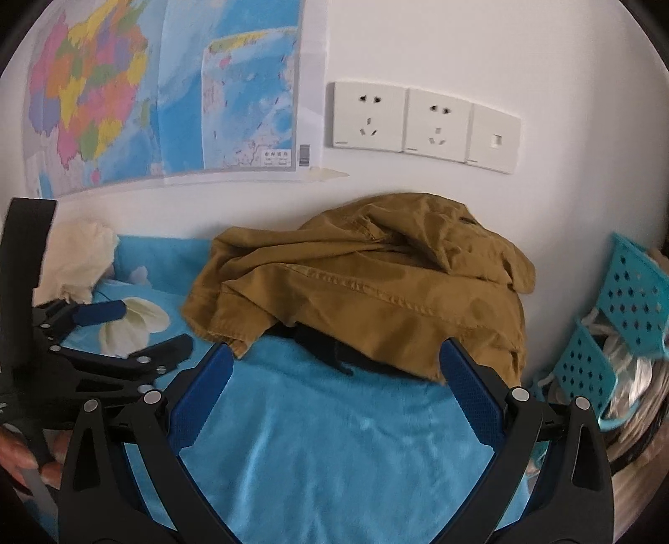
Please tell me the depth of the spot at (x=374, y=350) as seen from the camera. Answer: 23.0 cm
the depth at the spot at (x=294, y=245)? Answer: 29.0 cm
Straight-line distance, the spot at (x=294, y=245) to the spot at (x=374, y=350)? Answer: 14.4 cm
